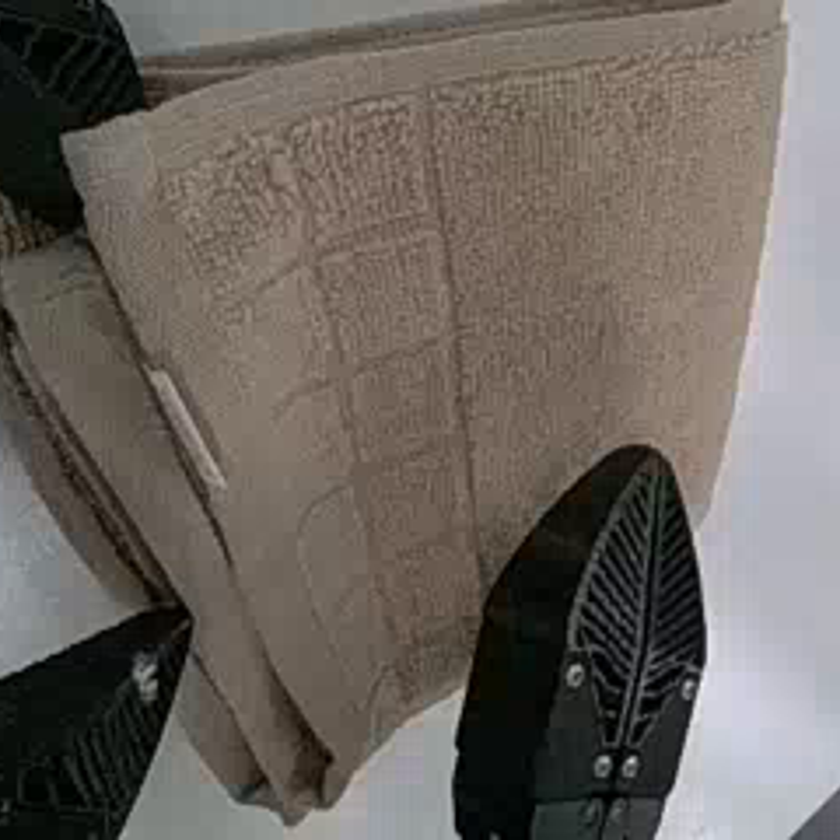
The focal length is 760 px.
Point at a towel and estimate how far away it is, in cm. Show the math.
Pixel: (393, 299)
Edge pixels: (73, 535), (778, 104)
Apparent span = √((778 − 73)² + (535 − 104)²) = 826 px
True span ≈ 20.4 cm
Distance = focal length × true span ÷ apparent span = 760 × 20.4 ÷ 826 = 18.8 cm
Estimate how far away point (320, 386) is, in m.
0.175
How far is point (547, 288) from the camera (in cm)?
20.1
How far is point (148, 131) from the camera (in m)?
0.129
